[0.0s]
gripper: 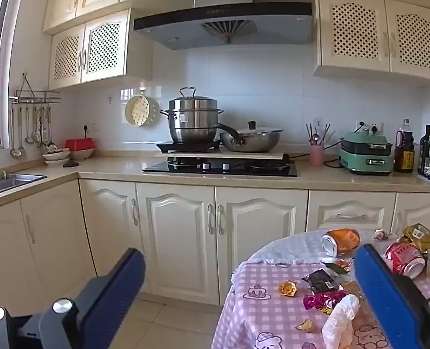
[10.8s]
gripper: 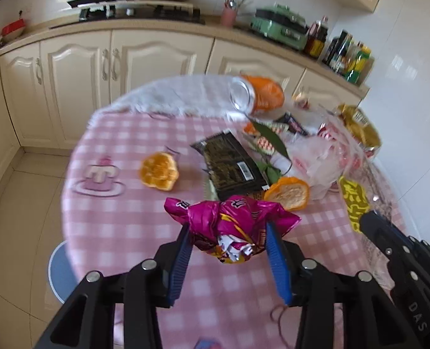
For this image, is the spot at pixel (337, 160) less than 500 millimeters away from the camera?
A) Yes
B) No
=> A
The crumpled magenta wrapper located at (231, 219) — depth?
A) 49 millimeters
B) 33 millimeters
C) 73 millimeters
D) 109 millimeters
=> D
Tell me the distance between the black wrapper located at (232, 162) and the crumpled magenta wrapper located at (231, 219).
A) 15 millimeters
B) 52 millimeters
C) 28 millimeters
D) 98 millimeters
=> D
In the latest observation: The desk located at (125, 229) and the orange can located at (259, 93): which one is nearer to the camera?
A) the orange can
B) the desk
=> B
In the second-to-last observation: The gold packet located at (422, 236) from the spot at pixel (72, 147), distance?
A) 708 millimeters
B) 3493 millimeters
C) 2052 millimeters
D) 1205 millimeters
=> C
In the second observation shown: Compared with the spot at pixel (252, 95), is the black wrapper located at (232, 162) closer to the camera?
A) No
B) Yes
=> B
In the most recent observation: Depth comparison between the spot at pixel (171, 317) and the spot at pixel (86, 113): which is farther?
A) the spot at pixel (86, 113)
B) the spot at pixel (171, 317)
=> A
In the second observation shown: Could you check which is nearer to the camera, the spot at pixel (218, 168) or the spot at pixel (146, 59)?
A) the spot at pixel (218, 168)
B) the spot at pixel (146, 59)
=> A
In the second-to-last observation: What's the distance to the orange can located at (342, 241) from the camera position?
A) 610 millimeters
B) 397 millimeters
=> A
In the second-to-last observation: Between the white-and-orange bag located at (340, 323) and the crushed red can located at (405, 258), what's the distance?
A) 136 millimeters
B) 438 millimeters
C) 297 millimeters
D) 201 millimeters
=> C
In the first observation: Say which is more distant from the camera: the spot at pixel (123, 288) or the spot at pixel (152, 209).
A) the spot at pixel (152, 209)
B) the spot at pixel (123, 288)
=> A
